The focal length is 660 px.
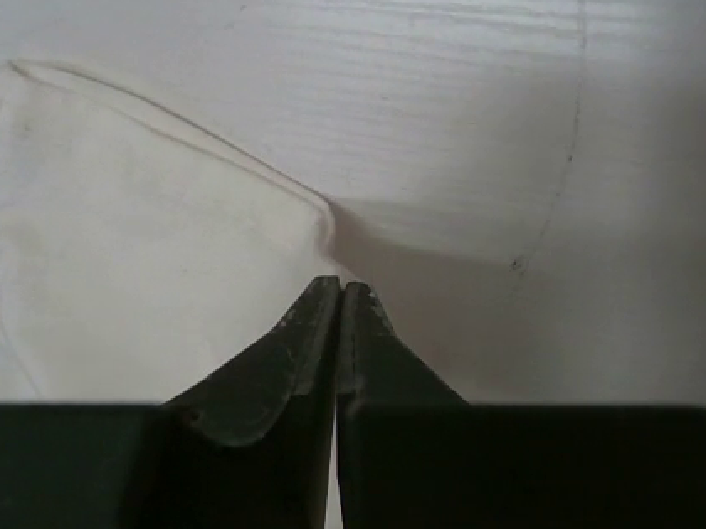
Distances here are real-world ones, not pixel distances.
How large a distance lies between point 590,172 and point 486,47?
45mm

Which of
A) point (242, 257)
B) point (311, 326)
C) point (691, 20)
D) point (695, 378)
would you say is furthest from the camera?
point (242, 257)

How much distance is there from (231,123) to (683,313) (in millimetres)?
145

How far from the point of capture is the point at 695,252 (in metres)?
0.178

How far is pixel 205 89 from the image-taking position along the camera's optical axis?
204 mm

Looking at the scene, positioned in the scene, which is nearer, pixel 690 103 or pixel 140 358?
pixel 690 103

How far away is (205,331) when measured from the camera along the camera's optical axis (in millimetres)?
230

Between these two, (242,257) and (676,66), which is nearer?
(676,66)

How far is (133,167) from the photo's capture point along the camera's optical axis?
219 mm

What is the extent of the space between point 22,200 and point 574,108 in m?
0.189

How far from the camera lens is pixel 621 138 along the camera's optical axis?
0.175m

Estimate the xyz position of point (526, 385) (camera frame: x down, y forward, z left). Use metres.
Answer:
(0.037, 0.203, -0.053)

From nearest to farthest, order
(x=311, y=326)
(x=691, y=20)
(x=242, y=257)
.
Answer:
(x=311, y=326)
(x=691, y=20)
(x=242, y=257)

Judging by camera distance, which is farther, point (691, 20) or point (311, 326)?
point (691, 20)

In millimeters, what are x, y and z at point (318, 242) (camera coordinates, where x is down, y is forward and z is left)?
(-7, 209, 11)

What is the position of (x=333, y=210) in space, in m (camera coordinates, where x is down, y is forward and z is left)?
(-0.017, 0.204, 0.006)

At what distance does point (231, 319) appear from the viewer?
226 mm

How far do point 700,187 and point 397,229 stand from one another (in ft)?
0.279

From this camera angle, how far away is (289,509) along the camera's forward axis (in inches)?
2.43

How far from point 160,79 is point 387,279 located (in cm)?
9.6

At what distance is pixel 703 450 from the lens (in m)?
0.034

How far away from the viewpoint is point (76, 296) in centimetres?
24.1

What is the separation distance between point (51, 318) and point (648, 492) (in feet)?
0.819
